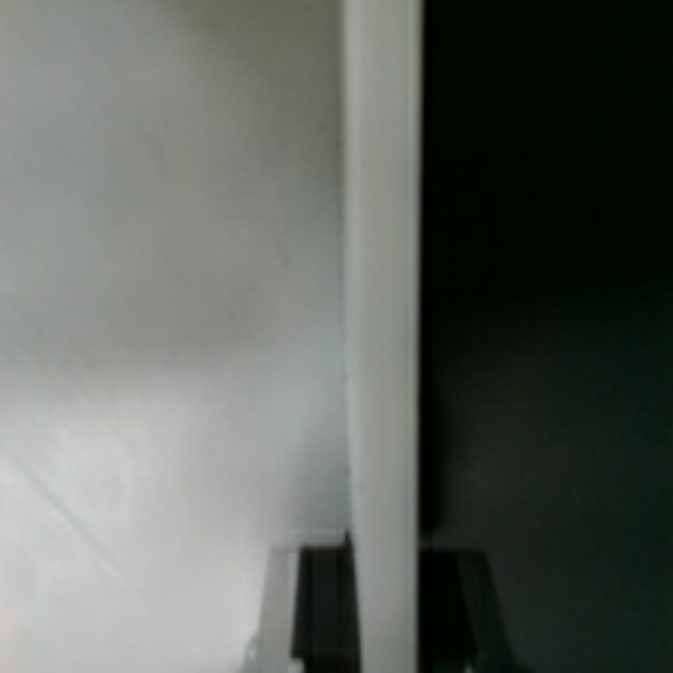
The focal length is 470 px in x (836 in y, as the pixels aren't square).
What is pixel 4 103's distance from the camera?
9.7 cm
